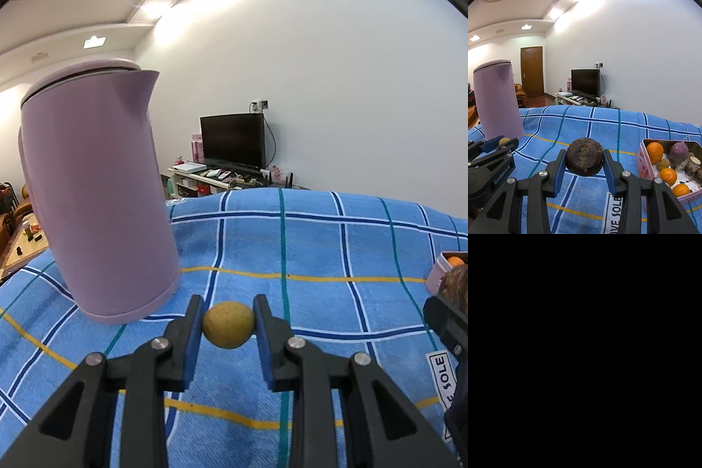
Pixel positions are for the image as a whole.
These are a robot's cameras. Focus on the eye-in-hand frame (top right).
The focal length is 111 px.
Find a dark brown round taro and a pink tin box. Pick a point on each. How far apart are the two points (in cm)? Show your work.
Dark brown round taro: at (584, 159), depth ≈ 10.2 cm
Pink tin box: at (641, 158), depth ≈ 18.5 cm
Gap across the image ≈ 11.7 cm
Depth gap = 18.5 - 10.2 = 8.3 cm
Straight-line distance = √(gap across the image² + depth gap²) = √(11.7² + 8.3²) = 14.3 cm
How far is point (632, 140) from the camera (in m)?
0.256
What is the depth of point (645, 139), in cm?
20.9
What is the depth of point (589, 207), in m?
0.127
